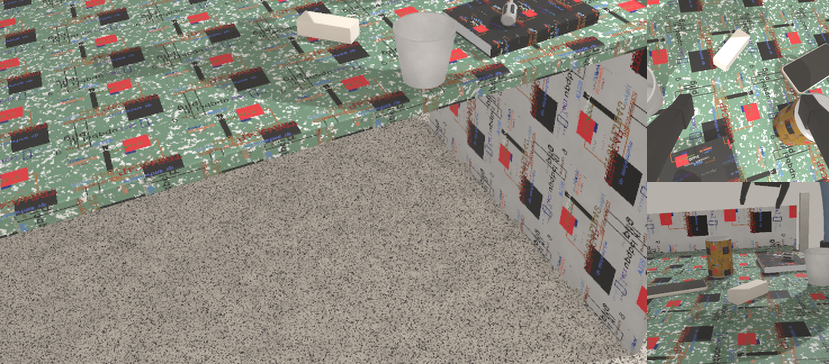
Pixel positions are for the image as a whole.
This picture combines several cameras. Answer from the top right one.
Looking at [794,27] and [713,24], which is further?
[794,27]

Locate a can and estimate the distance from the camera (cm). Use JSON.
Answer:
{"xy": [793, 125], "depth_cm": 23.7}

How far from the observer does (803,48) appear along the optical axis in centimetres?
40.3

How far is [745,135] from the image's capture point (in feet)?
1.047

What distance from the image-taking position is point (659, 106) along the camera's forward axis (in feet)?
1.020

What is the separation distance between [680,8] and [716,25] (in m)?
0.093

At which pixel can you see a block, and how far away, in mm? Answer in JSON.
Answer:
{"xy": [731, 50], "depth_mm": 348}

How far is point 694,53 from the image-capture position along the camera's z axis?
1.198ft

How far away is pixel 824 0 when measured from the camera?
46.8cm

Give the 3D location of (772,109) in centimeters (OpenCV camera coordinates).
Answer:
(7.0, 3.9, 34.2)

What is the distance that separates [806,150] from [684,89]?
26.8 centimetres

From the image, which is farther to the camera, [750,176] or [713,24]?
[713,24]

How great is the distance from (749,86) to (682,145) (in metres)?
0.170

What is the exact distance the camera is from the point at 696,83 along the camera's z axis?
1.126 feet

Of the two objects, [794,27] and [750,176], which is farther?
[794,27]

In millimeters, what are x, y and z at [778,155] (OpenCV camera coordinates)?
(76, 123, 313)

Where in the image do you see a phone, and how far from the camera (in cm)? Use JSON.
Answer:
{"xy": [812, 68], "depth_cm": 37.7}

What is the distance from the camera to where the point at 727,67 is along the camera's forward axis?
0.347m

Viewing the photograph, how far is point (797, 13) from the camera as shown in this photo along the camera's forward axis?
43.9 centimetres

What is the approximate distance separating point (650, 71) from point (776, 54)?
26.3 cm
